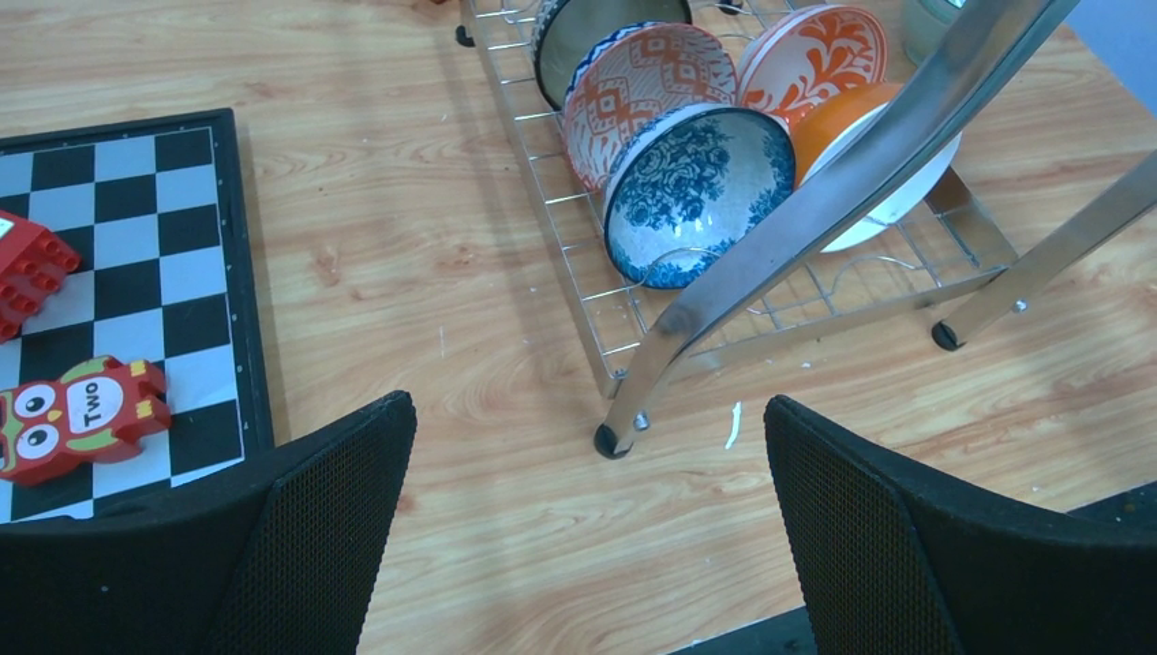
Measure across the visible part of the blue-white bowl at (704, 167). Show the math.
True size ≈ 11.2 cm
Edges: (610, 254), (768, 116)
Size in the image = sqrt((768 - 610)^2 + (254 - 116)^2) = 210 px
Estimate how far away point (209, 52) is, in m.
0.472
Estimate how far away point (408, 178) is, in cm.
43.8
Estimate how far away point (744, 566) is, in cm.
33.7
